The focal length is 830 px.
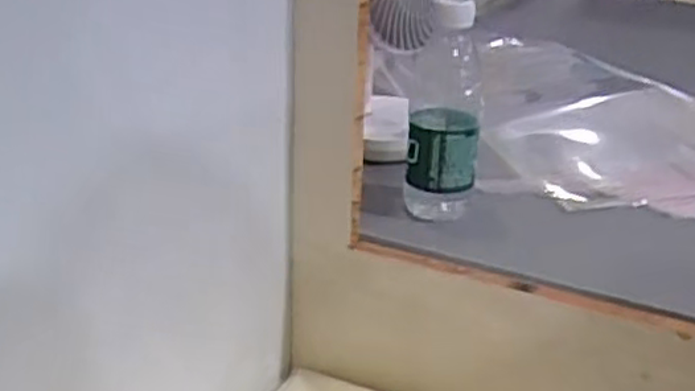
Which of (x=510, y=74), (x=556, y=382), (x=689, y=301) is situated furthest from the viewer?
(x=689, y=301)

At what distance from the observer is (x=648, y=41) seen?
4.892 ft

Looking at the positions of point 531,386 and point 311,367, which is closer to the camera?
point 531,386

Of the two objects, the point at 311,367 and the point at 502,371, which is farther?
the point at 311,367

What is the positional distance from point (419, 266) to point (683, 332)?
187mm

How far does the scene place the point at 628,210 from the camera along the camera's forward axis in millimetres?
726

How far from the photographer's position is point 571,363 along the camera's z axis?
583 millimetres

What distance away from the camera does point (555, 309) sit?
58.1cm

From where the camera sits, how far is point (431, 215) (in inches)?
27.16

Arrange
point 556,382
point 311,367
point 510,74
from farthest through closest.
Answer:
point 510,74 → point 311,367 → point 556,382

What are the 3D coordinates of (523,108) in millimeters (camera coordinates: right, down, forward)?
(205, -100, 965)

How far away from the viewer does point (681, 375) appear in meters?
0.552

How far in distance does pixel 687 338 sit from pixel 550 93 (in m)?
0.511

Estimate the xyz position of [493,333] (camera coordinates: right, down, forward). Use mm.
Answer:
(104, 99, 594)

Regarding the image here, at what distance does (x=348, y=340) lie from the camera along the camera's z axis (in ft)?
2.088

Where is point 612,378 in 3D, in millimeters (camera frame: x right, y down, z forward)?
(183, 126, 574)

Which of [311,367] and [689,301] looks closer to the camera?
[311,367]

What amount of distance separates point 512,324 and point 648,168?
0.967 feet

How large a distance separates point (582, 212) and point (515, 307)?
6.43 inches

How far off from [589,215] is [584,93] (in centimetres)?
34.9

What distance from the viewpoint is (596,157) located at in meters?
0.831

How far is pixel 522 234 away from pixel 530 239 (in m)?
0.011

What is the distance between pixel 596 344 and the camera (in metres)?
0.575
